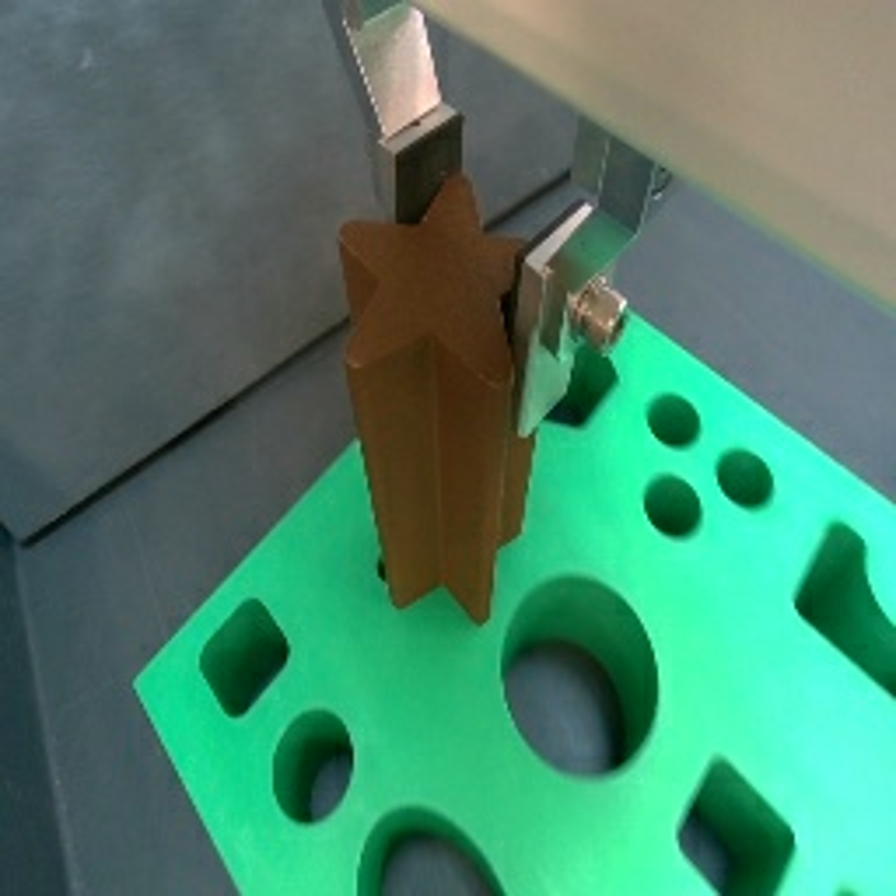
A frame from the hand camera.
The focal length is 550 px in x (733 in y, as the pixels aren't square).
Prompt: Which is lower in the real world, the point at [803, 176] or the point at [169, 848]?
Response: the point at [169, 848]

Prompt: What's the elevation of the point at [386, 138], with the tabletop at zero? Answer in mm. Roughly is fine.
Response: 162 millimetres

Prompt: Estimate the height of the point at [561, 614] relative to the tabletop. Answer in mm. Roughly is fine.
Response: 24 millimetres

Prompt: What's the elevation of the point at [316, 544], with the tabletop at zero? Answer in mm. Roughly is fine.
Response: 49 millimetres

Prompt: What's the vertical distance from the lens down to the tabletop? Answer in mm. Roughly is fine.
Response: 237 millimetres

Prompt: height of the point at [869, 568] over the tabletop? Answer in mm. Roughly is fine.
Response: 48 millimetres

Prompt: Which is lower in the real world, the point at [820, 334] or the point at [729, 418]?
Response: the point at [820, 334]

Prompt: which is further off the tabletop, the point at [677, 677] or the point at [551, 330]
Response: the point at [551, 330]

